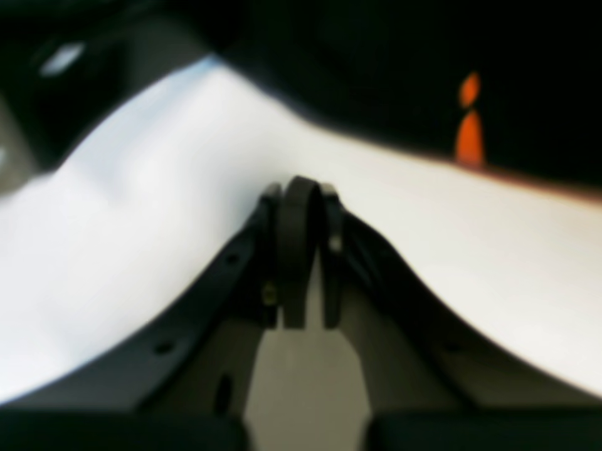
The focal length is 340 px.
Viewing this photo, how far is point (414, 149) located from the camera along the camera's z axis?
0.16 meters

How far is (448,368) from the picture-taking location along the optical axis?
5.2 centimetres

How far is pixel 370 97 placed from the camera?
0.521 ft

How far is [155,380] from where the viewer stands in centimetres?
5.1

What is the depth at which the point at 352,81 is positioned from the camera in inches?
6.22

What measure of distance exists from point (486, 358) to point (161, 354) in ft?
0.18

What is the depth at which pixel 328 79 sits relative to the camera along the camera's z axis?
0.16 m

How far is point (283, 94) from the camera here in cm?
16.7

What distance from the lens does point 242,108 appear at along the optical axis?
0.557 ft

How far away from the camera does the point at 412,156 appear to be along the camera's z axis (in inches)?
6.32

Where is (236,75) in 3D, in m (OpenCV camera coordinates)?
(-0.031, -0.073, 0.168)

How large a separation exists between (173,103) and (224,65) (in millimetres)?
32

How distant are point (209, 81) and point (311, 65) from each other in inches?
1.99

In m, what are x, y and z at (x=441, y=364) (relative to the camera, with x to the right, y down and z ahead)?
(0.022, 0.022, 0.053)

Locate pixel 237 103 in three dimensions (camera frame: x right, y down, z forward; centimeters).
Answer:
(-3.1, -6.0, 17.0)
